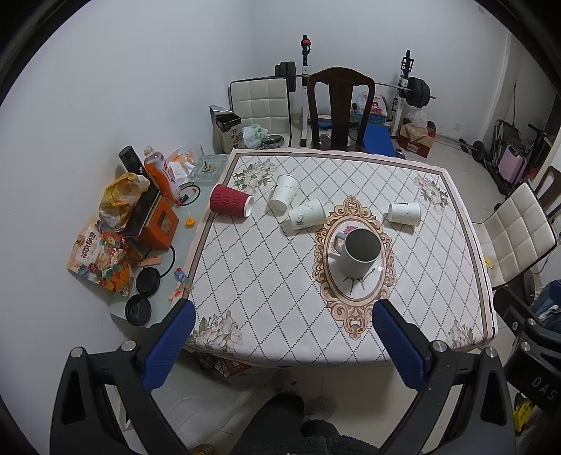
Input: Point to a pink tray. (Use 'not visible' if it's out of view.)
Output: not visible
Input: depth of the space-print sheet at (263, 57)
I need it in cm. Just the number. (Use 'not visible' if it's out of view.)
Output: not visible
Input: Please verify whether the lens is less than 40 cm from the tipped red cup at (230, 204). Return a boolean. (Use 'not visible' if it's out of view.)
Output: False
